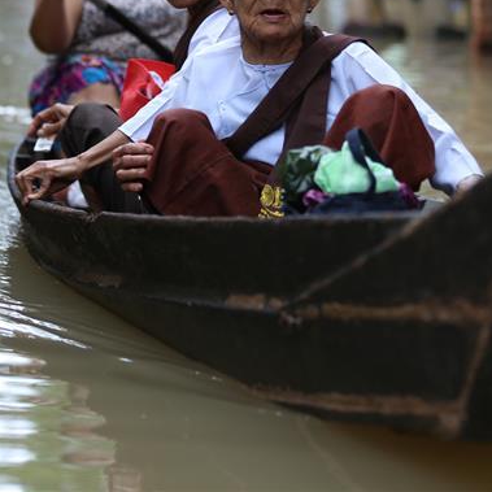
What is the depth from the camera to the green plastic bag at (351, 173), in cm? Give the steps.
Opposite edges: (313, 177), (393, 171)
Real size across the line of sight ≈ 19.2 cm
Size in pixels = √((393 - 313)² + (177 - 171)²) = 80 px
Focal length ≈ 1610 px
Depth = focal length × real size / size in pixels = 1610 × 19.2 / 80 = 386.4 cm
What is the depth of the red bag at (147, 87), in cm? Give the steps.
Opposite edges: (130, 59), (130, 118)
Real size across the line of sight ≈ 19.3 cm
Size in pixels = 118 - 59 = 59 px
Depth = focal length × real size / size in pixels = 1610 × 19.3 / 59 = 526.7 cm
